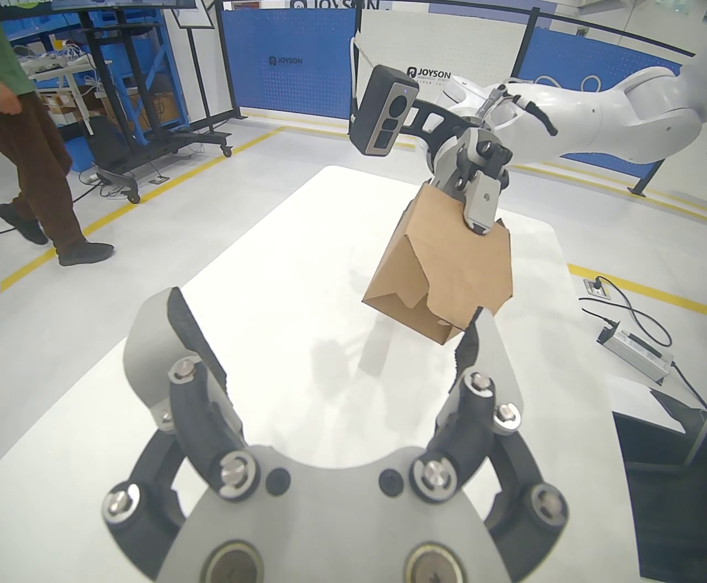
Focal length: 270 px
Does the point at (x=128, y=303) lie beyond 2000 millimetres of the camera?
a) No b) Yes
a
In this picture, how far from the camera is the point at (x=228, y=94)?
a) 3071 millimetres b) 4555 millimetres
a
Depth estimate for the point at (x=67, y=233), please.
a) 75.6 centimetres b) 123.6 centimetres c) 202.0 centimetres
b
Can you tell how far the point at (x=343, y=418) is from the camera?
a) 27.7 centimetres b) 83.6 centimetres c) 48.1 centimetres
a
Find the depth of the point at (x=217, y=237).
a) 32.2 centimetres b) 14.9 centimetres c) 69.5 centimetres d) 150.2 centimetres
d
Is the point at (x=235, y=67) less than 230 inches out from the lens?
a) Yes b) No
a
